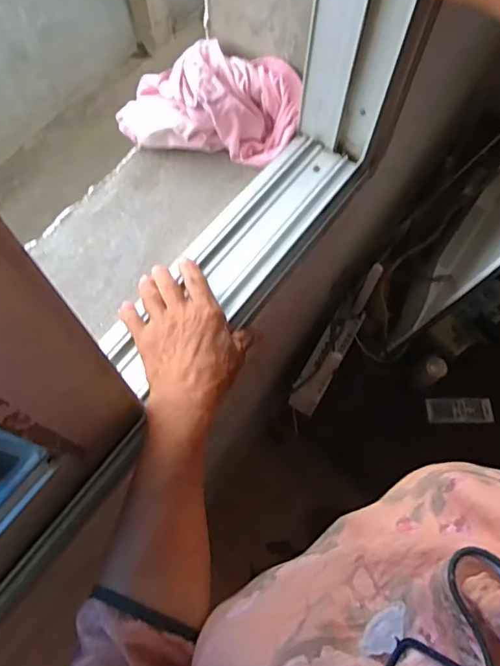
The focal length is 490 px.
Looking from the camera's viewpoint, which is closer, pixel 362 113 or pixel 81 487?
pixel 81 487

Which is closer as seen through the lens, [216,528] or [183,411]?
[183,411]

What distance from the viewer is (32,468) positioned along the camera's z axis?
344 millimetres

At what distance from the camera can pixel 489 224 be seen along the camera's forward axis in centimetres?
81.5

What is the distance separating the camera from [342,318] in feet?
2.937

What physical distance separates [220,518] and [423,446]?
465 mm

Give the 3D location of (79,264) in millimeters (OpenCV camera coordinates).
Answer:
(-190, -77, 544)

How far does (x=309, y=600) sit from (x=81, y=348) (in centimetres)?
19.2

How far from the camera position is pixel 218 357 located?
16.37 inches

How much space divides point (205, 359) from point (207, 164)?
11.87 inches

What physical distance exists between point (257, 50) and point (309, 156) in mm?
146

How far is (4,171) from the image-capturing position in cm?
192.3

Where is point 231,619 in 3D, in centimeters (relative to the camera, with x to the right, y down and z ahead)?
(-1.2, 17.7, 32.4)

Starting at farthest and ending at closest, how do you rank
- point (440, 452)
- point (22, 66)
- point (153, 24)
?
point (153, 24) → point (22, 66) → point (440, 452)

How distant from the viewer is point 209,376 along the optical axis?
40.2 cm

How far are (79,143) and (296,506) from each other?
1.665 metres

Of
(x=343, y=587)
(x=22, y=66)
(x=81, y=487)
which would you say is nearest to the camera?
(x=343, y=587)

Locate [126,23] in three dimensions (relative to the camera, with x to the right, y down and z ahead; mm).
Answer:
(-555, -1395, 2114)

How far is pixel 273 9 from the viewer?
0.502m

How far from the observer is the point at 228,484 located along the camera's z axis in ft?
3.680

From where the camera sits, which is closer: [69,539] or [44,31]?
[69,539]

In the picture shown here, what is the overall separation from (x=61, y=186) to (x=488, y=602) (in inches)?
84.76

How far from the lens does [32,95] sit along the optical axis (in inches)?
75.71
